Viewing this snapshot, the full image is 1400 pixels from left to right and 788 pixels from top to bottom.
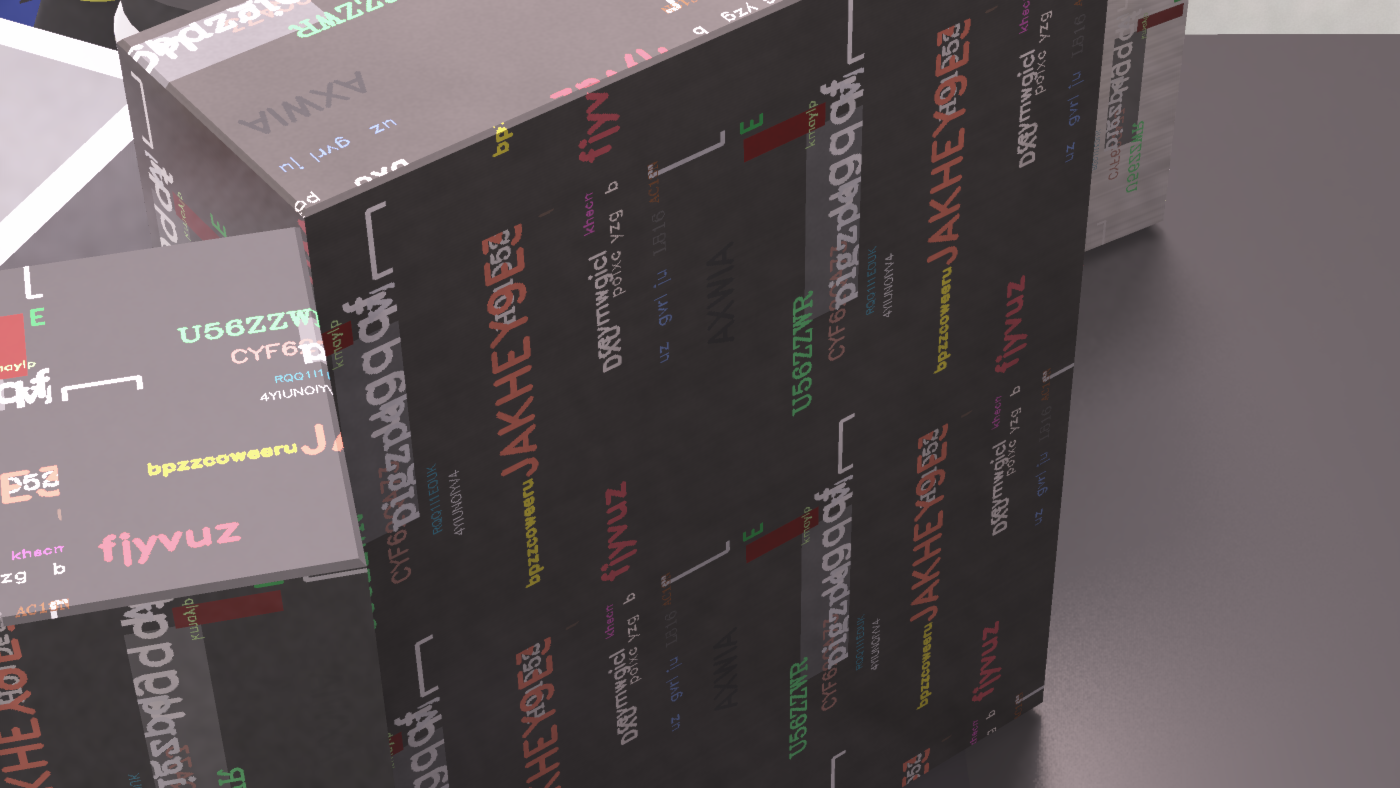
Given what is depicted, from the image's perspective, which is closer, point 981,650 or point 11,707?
point 11,707

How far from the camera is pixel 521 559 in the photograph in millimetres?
479

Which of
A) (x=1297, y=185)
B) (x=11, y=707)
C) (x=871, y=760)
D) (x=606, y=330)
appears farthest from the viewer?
(x=1297, y=185)

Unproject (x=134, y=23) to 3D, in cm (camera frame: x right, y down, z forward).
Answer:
(-11.7, -7.7, 59.7)

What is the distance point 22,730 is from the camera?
35.5 cm

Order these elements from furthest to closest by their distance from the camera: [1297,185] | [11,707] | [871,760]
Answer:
1. [1297,185]
2. [871,760]
3. [11,707]

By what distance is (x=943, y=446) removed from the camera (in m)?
0.538

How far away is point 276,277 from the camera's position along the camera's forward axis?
391 millimetres

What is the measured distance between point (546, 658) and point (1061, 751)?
0.151 m

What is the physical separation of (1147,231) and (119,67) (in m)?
0.278

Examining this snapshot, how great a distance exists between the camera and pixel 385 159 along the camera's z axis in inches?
16.41

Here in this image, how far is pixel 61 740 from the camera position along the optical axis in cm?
35.7

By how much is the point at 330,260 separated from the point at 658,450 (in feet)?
0.291

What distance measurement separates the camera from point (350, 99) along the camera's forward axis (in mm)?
428

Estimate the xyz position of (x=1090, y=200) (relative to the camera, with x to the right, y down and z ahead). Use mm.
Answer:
(97, -48, 717)

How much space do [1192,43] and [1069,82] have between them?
0.310 meters

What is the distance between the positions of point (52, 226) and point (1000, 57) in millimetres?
187

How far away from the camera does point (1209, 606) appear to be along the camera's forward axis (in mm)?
636

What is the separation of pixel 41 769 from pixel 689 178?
0.148 metres

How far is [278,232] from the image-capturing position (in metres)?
0.398

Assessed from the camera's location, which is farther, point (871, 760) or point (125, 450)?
point (871, 760)

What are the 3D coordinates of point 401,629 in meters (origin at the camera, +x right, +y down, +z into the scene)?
(-0.049, 0.038, 0.469)
